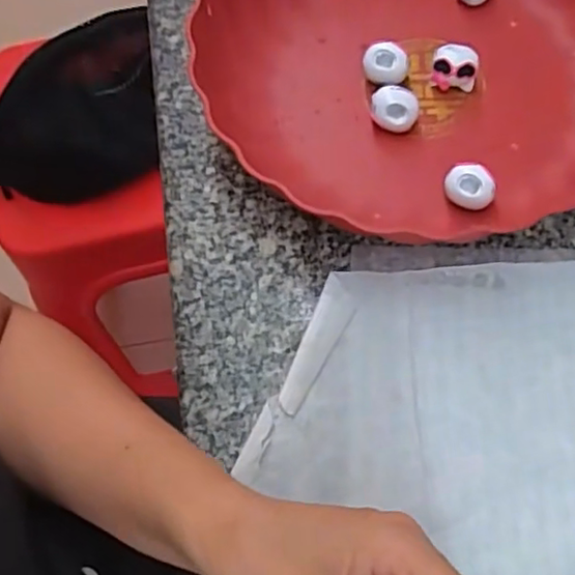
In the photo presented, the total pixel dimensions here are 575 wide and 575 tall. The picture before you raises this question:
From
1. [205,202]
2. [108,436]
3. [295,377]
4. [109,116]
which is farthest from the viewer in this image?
[109,116]

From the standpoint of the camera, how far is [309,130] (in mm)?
374

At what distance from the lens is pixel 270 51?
398 millimetres

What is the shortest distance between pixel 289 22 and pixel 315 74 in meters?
0.04

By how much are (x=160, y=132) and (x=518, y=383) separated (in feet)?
0.80

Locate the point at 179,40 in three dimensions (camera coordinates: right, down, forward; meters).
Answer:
(-0.065, -0.150, 0.416)

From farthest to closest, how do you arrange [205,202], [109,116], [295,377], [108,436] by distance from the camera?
[109,116], [205,202], [295,377], [108,436]

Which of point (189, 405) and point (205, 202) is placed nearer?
point (189, 405)

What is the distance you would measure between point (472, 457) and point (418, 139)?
7.03 inches

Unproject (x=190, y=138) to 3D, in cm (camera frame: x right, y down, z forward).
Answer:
(-5.4, -8.4, 38.2)

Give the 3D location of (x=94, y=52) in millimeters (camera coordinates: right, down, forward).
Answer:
(-182, -222, 651)

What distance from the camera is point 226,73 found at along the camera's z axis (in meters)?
0.37

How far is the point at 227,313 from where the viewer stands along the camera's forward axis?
332 millimetres

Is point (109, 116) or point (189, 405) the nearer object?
point (189, 405)

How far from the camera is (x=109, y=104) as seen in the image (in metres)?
0.66

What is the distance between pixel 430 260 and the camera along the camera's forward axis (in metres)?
0.33

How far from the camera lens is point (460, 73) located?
361 mm

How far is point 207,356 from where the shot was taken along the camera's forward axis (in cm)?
32.2

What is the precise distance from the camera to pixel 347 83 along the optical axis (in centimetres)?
38.4

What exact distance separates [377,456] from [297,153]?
174 millimetres

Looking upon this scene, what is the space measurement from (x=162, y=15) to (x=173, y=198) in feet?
0.45

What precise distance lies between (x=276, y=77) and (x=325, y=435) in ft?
0.72

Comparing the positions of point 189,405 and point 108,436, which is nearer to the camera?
point 108,436
